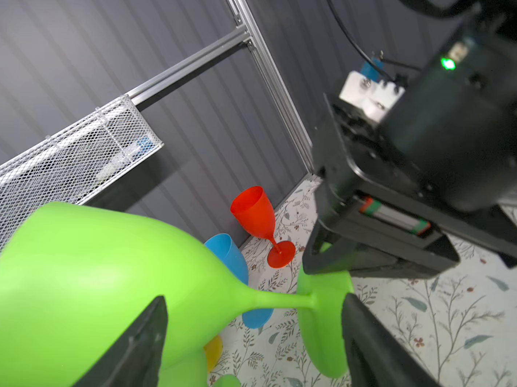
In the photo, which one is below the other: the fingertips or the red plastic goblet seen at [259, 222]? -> In the photo, the fingertips are below the red plastic goblet seen at [259, 222].
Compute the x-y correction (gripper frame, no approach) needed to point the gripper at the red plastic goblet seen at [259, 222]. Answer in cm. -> It's 1.7 centimetres to the right and 23.0 centimetres down.
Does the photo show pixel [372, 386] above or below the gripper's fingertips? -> In the photo, pixel [372, 386] is below the gripper's fingertips.
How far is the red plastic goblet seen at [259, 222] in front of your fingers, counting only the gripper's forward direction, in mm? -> 343 millimetres along the approach axis.
